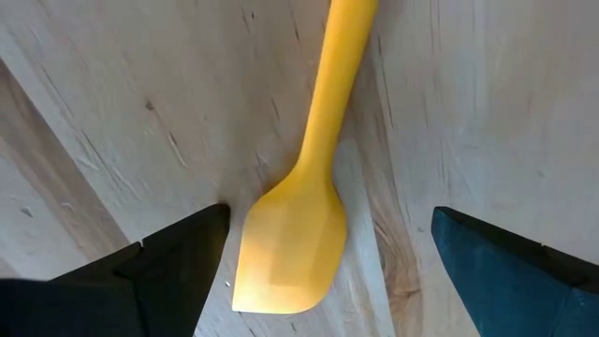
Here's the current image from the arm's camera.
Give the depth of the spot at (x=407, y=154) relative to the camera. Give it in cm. Approx. 8.9 cm
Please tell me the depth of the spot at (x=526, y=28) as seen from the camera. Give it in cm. Approx. 7.5 cm
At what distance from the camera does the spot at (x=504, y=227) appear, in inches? Approx. 4.2 in
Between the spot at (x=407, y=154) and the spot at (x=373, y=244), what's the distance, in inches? Approx. 1.3 in
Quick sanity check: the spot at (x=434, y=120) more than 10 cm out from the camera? No
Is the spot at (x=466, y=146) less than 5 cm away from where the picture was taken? No
